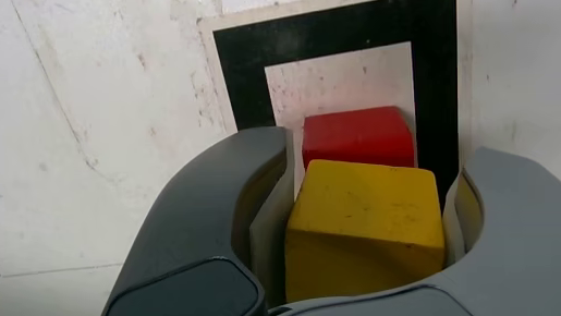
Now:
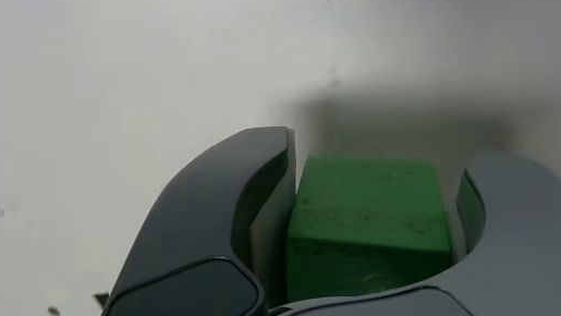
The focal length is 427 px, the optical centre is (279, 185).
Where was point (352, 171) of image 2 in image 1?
moved
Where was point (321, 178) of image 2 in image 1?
moved
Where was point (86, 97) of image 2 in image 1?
out of view
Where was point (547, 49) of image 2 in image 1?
out of view
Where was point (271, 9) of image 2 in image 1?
out of view
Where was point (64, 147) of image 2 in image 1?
out of view
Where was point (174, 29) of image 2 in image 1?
out of view
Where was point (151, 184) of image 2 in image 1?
out of view
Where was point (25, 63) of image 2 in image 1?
out of view
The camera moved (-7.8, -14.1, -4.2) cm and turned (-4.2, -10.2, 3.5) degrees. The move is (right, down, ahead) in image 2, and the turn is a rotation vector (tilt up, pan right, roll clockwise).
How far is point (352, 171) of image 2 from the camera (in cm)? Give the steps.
Same point in image 1: it moved, so can't triangulate
Estimated depth ≈ 12.5 cm
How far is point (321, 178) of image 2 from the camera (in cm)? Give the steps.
Same point in image 1: it moved, so can't triangulate
Estimated depth ≈ 12.4 cm
